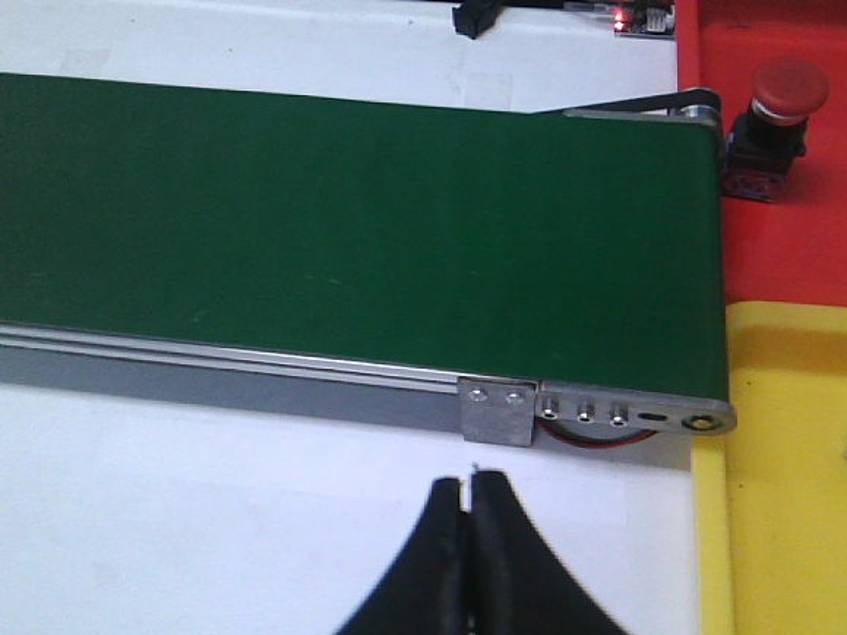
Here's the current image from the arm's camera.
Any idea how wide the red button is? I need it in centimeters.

3.5 centimetres

